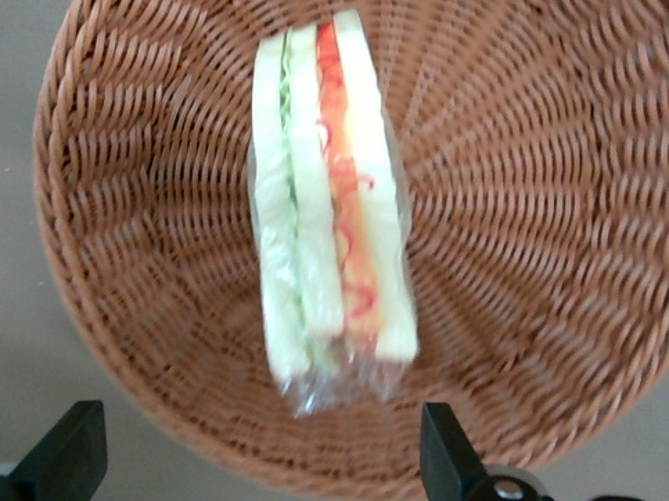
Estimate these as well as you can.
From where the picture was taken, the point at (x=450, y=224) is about 10.7 inches away.
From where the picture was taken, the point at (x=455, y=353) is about 11.4 inches away.
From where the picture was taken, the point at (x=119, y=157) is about 9.8 inches away.
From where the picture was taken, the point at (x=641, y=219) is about 9.7 inches away.
